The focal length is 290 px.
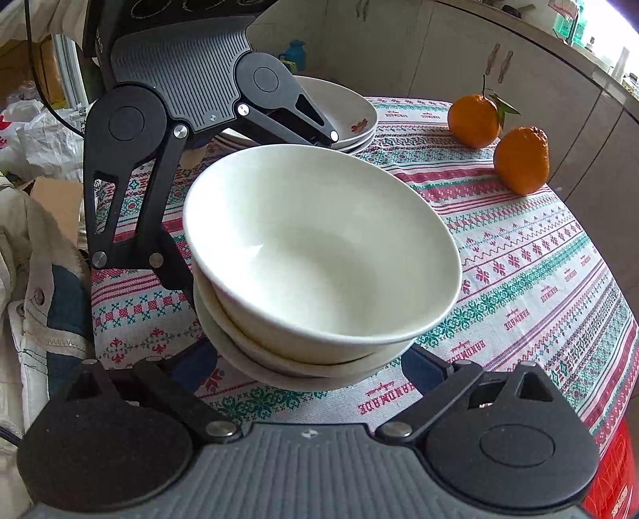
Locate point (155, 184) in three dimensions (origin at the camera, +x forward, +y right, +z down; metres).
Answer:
(0.119, -0.070, -0.041)

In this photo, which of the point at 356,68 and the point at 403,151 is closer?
the point at 403,151

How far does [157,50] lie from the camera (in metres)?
0.102

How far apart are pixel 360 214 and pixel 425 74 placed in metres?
1.275

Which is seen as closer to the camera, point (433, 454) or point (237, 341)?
point (433, 454)

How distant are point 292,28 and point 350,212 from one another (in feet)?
6.129

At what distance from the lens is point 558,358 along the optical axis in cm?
18.8

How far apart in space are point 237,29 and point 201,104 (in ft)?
0.185

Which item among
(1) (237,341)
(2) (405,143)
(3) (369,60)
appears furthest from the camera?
(3) (369,60)

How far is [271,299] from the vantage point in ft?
0.424

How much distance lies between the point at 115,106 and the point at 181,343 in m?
0.139

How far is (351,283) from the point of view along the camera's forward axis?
0.141 meters

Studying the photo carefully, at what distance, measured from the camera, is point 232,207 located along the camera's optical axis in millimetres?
122

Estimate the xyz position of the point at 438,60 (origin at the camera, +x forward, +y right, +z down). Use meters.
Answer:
(0.896, 0.528, -0.870)

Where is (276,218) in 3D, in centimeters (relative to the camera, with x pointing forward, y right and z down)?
(14.1, -1.6, -2.7)

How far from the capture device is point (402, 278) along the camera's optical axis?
5.06 inches

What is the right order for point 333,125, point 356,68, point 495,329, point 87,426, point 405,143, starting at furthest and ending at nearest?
point 356,68, point 405,143, point 333,125, point 495,329, point 87,426

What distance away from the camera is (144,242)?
120mm

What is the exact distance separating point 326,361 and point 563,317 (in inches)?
10.97

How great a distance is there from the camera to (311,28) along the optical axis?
1.368m

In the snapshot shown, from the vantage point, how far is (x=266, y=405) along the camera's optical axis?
0.156 m

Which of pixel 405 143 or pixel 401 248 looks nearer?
pixel 401 248

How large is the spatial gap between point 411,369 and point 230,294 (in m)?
0.080
